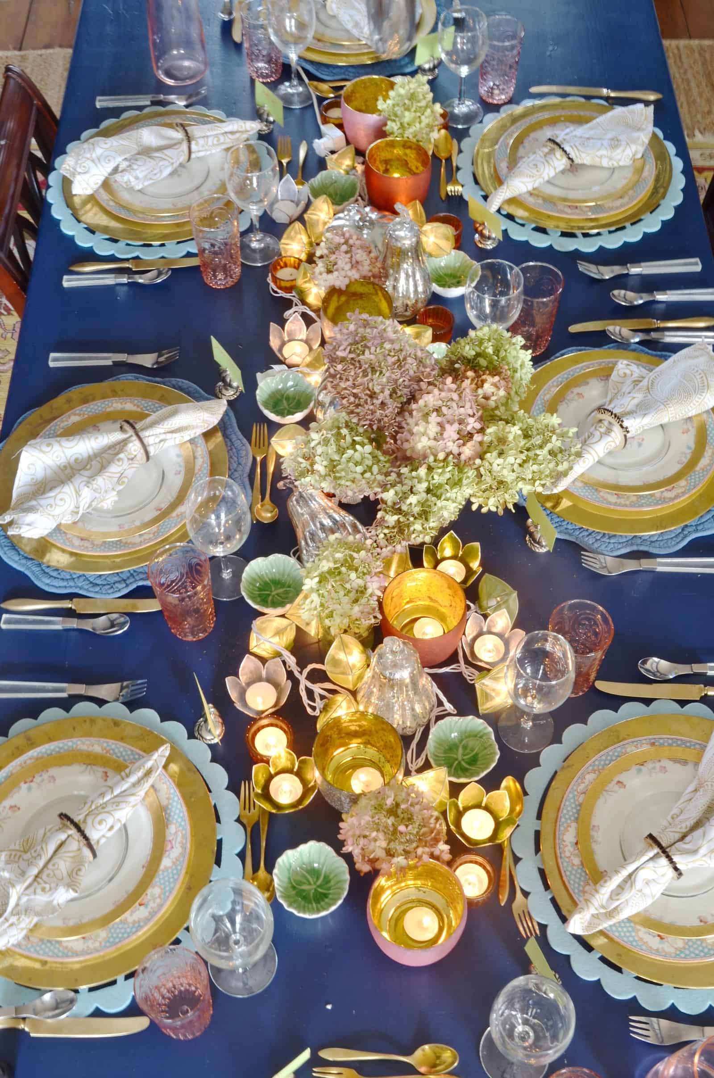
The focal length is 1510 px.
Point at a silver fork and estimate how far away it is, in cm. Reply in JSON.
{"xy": [113, 358], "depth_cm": 237.5}
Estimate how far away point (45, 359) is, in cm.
239.5
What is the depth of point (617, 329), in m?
2.38
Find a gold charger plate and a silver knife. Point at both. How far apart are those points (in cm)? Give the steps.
Gold charger plate: pixel (554, 219), depth ≈ 252.3 cm
Silver knife: pixel (600, 92), depth ≈ 269.3 cm
Offset across the image ≈ 28.3 cm
Depth offset = 269.3 - 252.3 = 17.0 cm
Straight-line distance = √(offset across the image² + depth offset²) = √(28.3² + 17.0²) = 33.0 cm
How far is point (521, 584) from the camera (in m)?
2.16
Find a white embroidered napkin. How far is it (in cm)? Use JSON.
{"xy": [148, 152], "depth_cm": 255.6}
